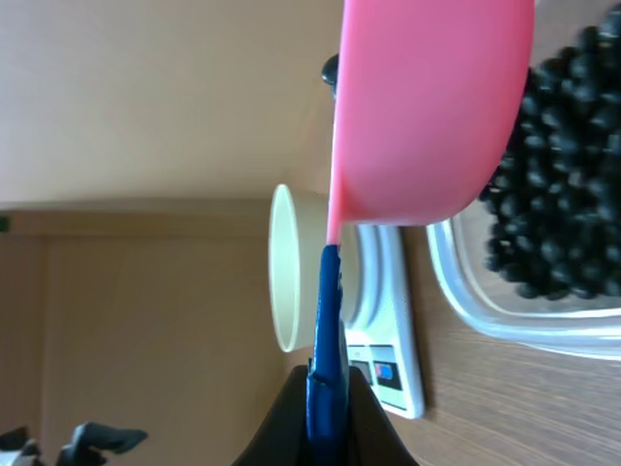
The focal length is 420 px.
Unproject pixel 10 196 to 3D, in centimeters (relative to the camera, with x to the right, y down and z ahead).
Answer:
(-75.6, -9.3, 108.6)

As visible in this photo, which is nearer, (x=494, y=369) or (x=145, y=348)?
(x=494, y=369)

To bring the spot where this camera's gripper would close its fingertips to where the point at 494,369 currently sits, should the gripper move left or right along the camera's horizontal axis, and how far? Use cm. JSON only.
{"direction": "right", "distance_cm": 11.2}

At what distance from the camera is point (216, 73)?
2.120 feet

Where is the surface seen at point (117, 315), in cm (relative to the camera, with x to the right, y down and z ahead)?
(-49.4, 21.1, 109.5)

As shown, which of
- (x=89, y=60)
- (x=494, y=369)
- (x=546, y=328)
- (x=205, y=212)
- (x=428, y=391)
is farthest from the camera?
(x=205, y=212)

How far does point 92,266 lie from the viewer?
111.5cm

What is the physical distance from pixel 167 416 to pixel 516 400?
1.02m

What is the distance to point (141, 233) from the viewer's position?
1156mm

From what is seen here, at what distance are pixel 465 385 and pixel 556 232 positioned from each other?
183mm

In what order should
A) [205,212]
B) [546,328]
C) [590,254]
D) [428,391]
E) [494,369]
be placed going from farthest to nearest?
[205,212] → [428,391] → [494,369] → [546,328] → [590,254]

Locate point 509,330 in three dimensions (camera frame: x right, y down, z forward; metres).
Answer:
(0.118, 0.058, 0.243)

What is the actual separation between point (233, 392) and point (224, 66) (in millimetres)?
814

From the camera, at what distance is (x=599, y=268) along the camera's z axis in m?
0.13

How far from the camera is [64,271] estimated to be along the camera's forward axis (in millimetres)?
1101

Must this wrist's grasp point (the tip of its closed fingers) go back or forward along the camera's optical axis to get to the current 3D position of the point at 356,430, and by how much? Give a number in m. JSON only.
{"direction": "back", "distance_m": 0.030}

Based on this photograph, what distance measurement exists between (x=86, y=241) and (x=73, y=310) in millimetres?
179

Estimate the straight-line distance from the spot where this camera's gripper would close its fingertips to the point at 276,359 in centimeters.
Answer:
108.9

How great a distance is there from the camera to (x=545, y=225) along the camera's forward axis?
0.490 feet

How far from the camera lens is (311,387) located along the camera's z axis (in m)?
0.07

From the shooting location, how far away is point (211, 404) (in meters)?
1.08

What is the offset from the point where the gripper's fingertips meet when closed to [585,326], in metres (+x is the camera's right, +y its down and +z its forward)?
(0.125, 0.010, 0.096)

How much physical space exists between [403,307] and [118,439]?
0.40 m

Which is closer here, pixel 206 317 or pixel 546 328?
pixel 546 328

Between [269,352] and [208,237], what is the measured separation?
0.36m

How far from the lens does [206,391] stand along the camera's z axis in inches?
42.84

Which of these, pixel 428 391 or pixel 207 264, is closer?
pixel 428 391
